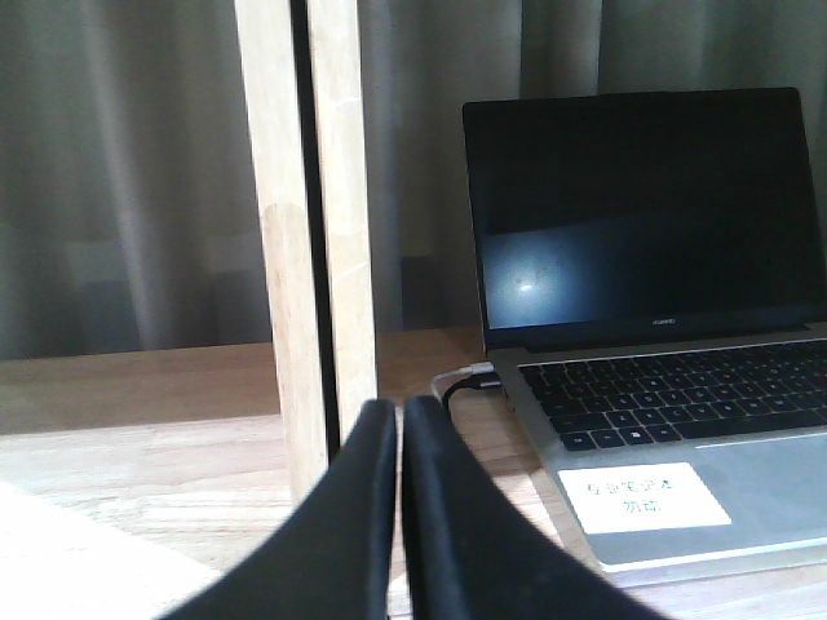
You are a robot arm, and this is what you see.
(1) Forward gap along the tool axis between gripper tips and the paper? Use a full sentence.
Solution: Measured along the approach axis, the fingertips are short of the paper by 7.4 inches.
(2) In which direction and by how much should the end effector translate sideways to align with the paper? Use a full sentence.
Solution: The lateral offset of the paper from the gripper fingertips is 5.5 inches to the right.
